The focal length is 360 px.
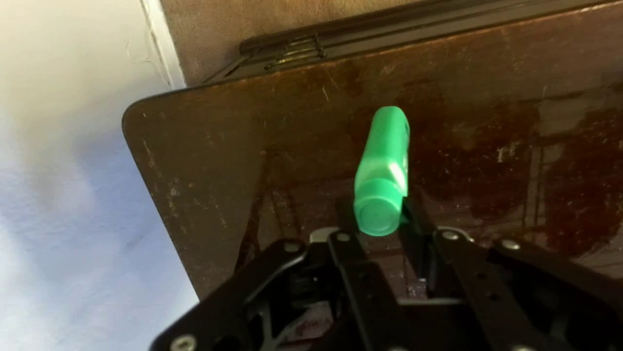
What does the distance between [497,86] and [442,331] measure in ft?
0.993

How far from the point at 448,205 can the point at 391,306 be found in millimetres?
320

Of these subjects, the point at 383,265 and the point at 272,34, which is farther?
the point at 272,34

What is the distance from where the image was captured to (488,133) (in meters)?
0.347

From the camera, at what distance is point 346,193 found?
37.6cm

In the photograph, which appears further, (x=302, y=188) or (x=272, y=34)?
(x=272, y=34)

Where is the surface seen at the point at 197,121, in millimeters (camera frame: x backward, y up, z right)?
(-343, 54, -112)

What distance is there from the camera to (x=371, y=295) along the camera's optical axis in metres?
0.091

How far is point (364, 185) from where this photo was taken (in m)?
0.168

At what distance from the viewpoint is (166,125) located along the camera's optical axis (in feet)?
1.128

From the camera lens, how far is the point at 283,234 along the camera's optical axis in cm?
39.8

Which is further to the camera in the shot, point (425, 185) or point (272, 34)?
point (272, 34)

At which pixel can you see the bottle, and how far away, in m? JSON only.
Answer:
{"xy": [386, 150], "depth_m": 0.187}

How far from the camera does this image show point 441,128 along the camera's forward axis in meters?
0.347

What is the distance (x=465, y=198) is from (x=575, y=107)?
128 mm

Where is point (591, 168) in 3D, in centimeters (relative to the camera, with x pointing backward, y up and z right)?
(-35.8, 0.9, 27.8)

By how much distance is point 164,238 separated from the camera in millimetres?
846

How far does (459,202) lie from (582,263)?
17.0cm
